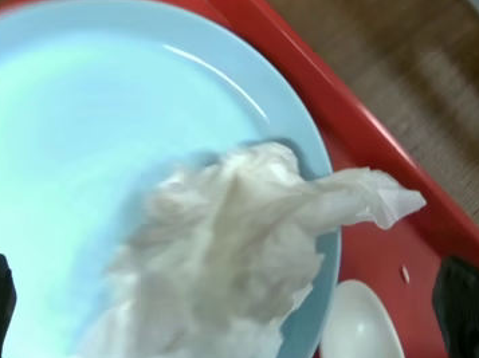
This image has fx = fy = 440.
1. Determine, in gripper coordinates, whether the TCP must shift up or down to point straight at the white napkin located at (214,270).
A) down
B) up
A
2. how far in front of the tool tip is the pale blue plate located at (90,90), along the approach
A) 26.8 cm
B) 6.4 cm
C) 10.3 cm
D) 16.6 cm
C
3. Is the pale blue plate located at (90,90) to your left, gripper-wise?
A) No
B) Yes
B
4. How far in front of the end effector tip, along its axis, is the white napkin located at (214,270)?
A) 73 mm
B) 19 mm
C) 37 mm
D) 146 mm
C
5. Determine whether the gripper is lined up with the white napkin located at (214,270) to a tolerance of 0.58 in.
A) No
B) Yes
A
